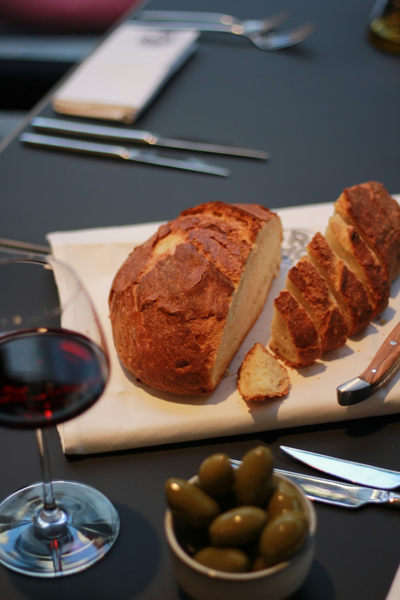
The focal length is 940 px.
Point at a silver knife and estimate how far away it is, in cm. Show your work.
Position in the image: (140, 137)
Edges: (31, 122), (268, 157)
Apparent size = sqrt((268 - 31)^2 + (157 - 122)^2) = 240 px
Physical size: about 22.5 cm
Depth = focal length * physical size / apparent size = 940 * 22.5 / 240 = 88.1 cm
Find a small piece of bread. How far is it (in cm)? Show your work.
Position in the image: (342, 284)
Edges: (313, 237), (366, 326)
Apparent size = sqrt((366 - 313)^2 + (326 - 237)^2) = 104 px
Physical size: about 7.4 cm
Depth = focal length * physical size / apparent size = 940 * 7.4 / 104 = 66.9 cm
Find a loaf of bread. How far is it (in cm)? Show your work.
Position in the image: (194, 294)
Edges: (138, 379), (255, 206)
Apparent size = sqrt((255 - 138)^2 + (379 - 206)^2) = 209 px
Physical size: about 14.6 cm
Depth = focal length * physical size / apparent size = 940 * 14.6 / 209 = 65.7 cm
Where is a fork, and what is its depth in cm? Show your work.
Position in the image: (241, 29)
Edges: (135, 20), (309, 34)
Apparent size = sqrt((309 - 135)^2 + (34 - 20)^2) = 175 px
Physical size: about 19.4 cm
Depth = focal length * physical size / apparent size = 940 * 19.4 / 175 = 104.2 cm
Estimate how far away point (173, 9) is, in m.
1.103
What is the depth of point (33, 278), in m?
0.565
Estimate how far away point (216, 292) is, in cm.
65.1
